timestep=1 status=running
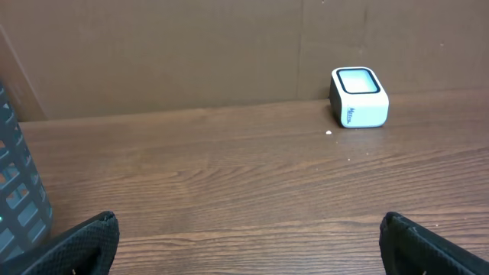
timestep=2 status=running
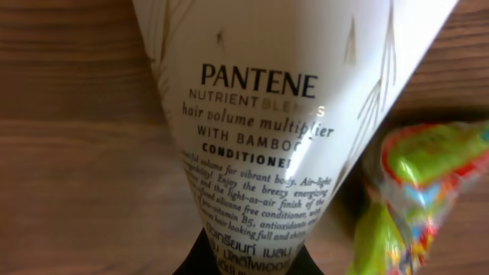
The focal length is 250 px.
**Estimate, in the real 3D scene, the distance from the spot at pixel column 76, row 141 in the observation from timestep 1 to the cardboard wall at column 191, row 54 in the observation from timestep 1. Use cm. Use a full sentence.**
The direct distance between the spot at pixel column 76, row 141 in the observation from timestep 1 and the cardboard wall at column 191, row 54 in the observation from timestep 1 works out to 31.1 centimetres.

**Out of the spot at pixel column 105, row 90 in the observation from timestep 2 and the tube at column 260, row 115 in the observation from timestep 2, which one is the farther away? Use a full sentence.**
As for the spot at pixel column 105, row 90 in the observation from timestep 2 and the tube at column 260, row 115 in the observation from timestep 2, the farther away is the spot at pixel column 105, row 90 in the observation from timestep 2.

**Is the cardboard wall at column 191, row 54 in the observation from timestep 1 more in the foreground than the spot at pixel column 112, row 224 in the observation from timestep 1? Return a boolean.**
False

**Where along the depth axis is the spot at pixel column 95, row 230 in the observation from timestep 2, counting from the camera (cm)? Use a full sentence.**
The camera is separated from the spot at pixel column 95, row 230 in the observation from timestep 2 by 23.0 centimetres.

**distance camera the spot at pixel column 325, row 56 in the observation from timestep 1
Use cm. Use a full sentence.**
The spot at pixel column 325, row 56 in the observation from timestep 1 appears at a camera distance of 59.0 centimetres.

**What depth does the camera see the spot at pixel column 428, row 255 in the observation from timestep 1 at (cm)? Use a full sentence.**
The camera is separated from the spot at pixel column 428, row 255 in the observation from timestep 1 by 6.8 centimetres.

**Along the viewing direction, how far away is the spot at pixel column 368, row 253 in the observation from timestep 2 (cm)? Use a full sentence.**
The range from the camera to the spot at pixel column 368, row 253 in the observation from timestep 2 is 14.9 centimetres.

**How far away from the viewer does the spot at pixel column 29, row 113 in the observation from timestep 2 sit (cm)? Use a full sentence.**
The spot at pixel column 29, row 113 in the observation from timestep 2 has a depth from the camera of 17.0 centimetres.

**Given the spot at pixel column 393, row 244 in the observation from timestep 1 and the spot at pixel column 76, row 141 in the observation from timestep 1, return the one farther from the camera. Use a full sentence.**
Comparing the spot at pixel column 393, row 244 in the observation from timestep 1 with the spot at pixel column 76, row 141 in the observation from timestep 1, the object at greater depth is the spot at pixel column 76, row 141 in the observation from timestep 1.

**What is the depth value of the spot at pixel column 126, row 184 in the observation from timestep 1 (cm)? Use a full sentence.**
The distance from the camera to the spot at pixel column 126, row 184 in the observation from timestep 1 is 38.3 centimetres.

